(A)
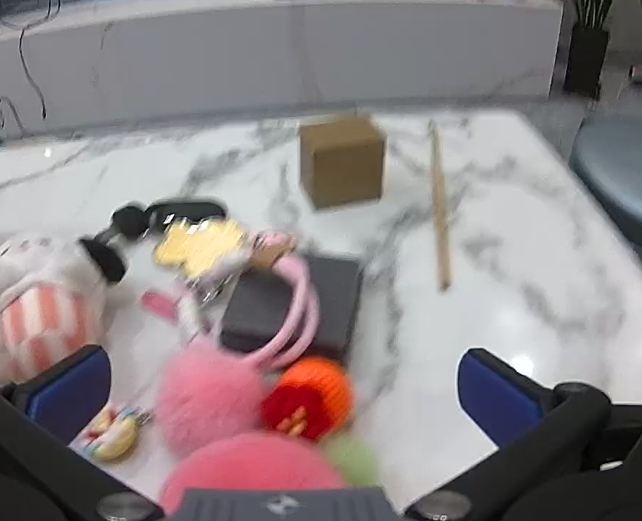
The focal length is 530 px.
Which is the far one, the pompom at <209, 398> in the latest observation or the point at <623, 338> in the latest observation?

point at <623, 338> in the latest observation

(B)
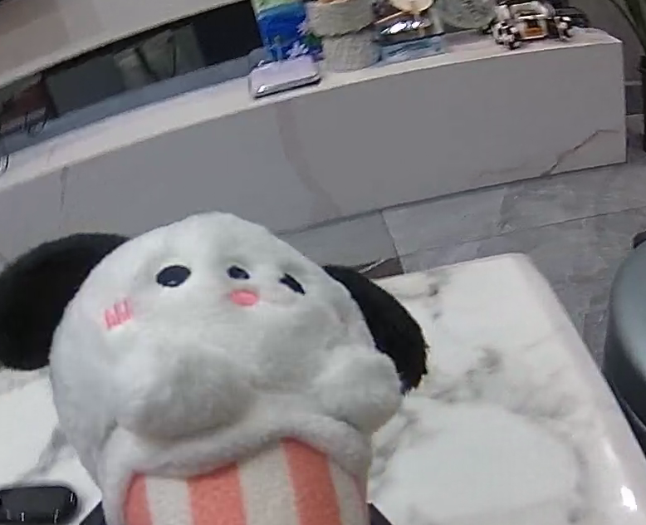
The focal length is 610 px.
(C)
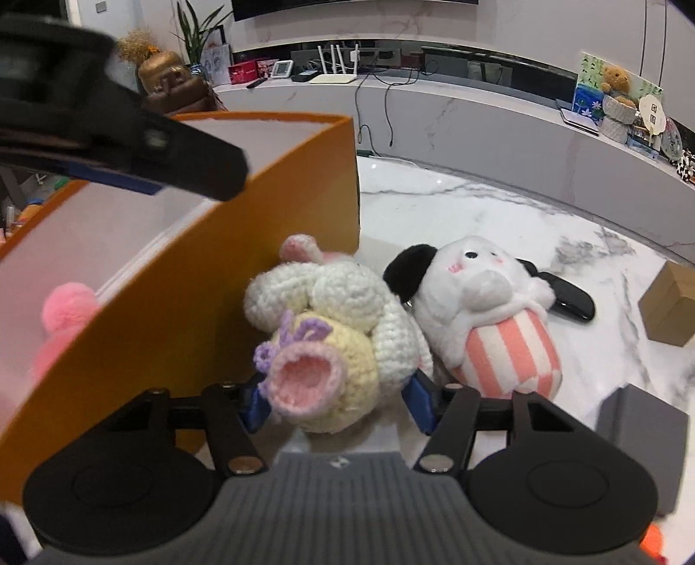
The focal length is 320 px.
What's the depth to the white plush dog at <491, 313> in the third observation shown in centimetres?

14.6

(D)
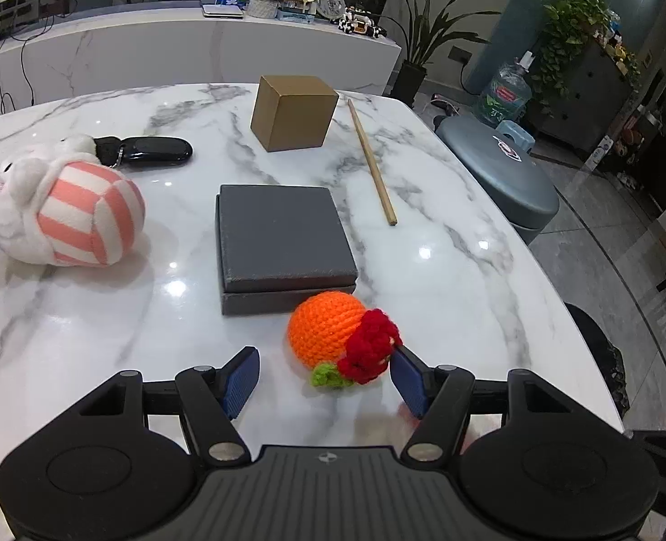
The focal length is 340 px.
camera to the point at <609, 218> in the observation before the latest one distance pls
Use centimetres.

94.0

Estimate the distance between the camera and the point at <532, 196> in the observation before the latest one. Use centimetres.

104.6

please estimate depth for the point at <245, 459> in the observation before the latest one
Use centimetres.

5.6

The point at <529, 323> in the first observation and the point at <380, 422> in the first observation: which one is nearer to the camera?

point at <380, 422> in the first observation

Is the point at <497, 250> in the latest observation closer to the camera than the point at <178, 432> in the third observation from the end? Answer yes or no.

No.

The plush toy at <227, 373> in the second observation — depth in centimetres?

10.2

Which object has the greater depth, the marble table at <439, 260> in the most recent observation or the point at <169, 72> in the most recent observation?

point at <169, 72> in the most recent observation

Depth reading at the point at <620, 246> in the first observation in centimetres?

38.7

